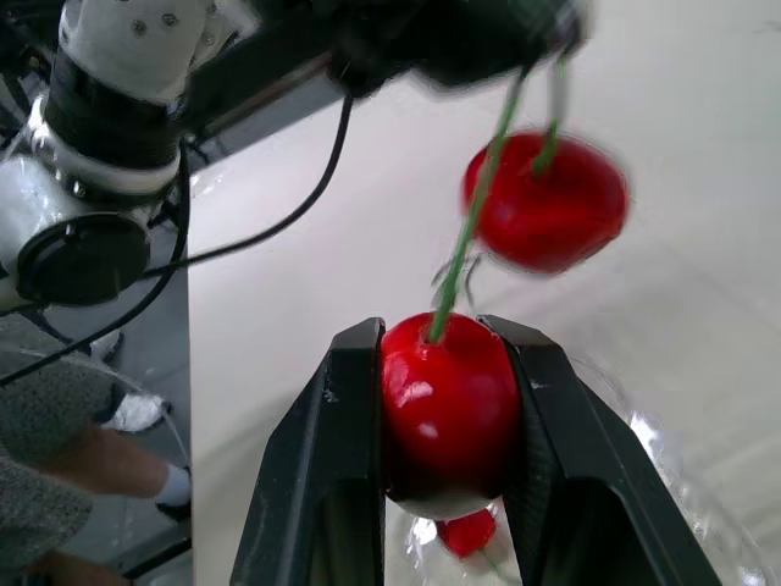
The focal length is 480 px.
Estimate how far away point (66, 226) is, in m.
0.227
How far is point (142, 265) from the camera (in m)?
0.268
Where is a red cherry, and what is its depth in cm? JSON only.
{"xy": [452, 402], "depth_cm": 6.9}
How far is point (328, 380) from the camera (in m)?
0.069
